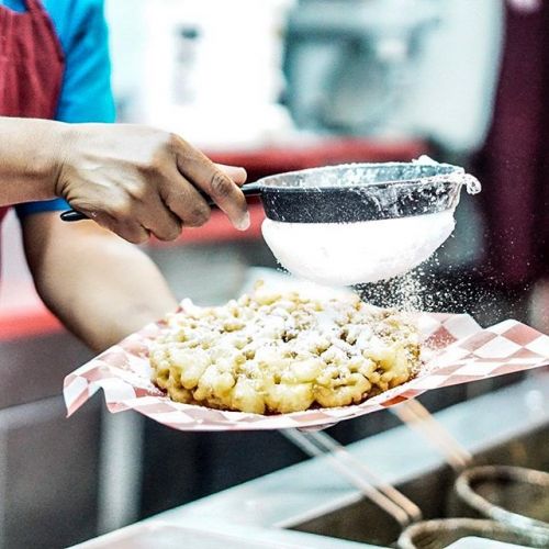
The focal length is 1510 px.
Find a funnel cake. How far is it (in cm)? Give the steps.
Pixel: (283, 351)
Endpoints: (149, 358), (417, 347)
Size in pixels = √((417 - 149)² + (358 - 347)²) = 268 px
Physical size ≈ 17.0 cm
Depth = focal length × physical size / size in pixels = 1510 × 17.0 / 268 = 95.8 cm
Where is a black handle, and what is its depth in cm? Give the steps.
Pixel: (210, 202)
Endpoints: (60, 217), (260, 189)
Size in pixels = √((260 - 60)² + (217 - 189)²) = 202 px
Physical size ≈ 12.9 cm
Depth = focal length × physical size / size in pixels = 1510 × 12.9 / 202 = 96.4 cm
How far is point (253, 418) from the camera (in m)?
0.91
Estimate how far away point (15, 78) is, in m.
1.16
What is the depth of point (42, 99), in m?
1.18
